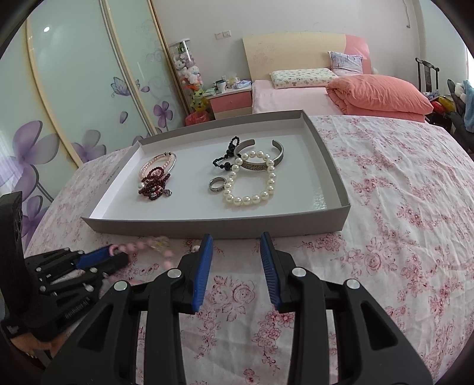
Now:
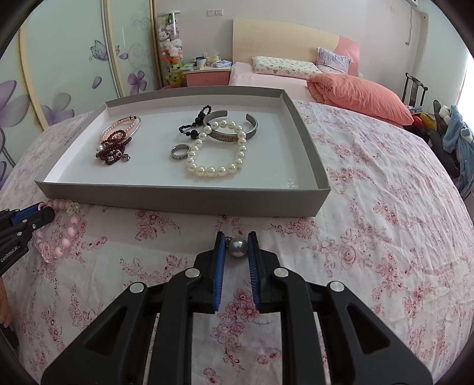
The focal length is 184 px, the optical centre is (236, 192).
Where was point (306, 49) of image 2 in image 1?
[318, 55]
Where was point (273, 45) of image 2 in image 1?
[286, 57]
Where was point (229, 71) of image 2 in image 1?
[250, 91]
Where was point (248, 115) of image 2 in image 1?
[274, 141]
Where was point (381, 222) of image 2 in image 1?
[405, 226]
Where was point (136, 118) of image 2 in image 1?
[171, 154]
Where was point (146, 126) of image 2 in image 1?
[182, 161]
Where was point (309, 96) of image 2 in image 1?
[331, 103]
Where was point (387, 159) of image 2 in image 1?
[409, 160]
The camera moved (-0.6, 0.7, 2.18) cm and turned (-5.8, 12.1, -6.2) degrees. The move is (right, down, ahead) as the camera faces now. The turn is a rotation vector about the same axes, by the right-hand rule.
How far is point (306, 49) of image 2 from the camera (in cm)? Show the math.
Match in image 1: (318, 55)
Lens distortion: too large to triangulate
Depth ≈ 142.4 cm
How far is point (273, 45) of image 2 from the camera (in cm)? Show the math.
Match in image 1: (286, 57)
Lens distortion: too large to triangulate
Depth ≈ 144.1 cm
